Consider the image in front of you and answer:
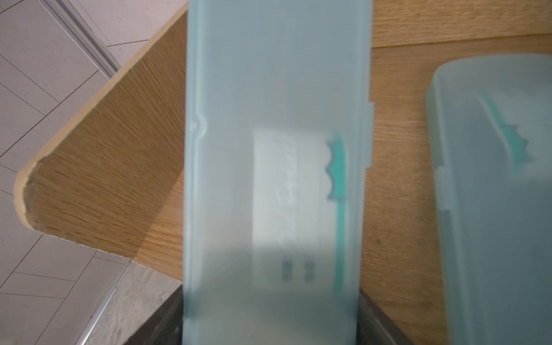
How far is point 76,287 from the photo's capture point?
50.5 centimetres

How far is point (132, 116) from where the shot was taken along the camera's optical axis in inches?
5.52

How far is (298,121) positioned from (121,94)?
132 millimetres

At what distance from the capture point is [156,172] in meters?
0.16

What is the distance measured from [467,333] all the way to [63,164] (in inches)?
8.27

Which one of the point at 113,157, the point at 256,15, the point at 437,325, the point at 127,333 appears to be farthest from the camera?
the point at 127,333

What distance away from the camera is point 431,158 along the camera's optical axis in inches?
5.10

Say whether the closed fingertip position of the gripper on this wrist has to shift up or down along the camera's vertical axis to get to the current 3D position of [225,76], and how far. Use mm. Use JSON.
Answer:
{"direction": "up", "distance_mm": 85}

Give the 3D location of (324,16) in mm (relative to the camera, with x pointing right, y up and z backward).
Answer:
(20, 54, -68)

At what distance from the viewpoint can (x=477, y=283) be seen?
8.2 centimetres

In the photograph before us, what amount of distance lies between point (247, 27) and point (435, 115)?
0.448 ft

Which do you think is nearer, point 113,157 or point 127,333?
point 113,157

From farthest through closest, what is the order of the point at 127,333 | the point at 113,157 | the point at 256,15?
the point at 127,333, the point at 113,157, the point at 256,15

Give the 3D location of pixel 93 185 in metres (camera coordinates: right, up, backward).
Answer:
(-0.112, -0.003, -0.124)

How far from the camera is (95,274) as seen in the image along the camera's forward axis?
540mm

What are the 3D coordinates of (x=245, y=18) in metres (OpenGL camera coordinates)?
(-0.008, 0.053, -0.069)

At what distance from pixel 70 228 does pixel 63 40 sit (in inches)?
22.44

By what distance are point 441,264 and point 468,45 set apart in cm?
18.7

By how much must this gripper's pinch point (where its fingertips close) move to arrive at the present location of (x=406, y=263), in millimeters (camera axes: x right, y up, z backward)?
(75, 8, -11)

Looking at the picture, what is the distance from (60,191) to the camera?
0.359 ft

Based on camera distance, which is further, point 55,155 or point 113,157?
point 113,157

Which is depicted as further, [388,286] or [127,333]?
[127,333]

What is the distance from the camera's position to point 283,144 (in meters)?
0.07

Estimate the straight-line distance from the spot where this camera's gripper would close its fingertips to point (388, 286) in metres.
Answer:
0.06

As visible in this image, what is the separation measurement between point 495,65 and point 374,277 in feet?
0.52

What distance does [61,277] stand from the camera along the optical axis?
47.8 cm

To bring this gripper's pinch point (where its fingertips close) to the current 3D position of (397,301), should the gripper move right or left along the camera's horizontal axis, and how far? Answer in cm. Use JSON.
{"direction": "right", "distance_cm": 6.6}
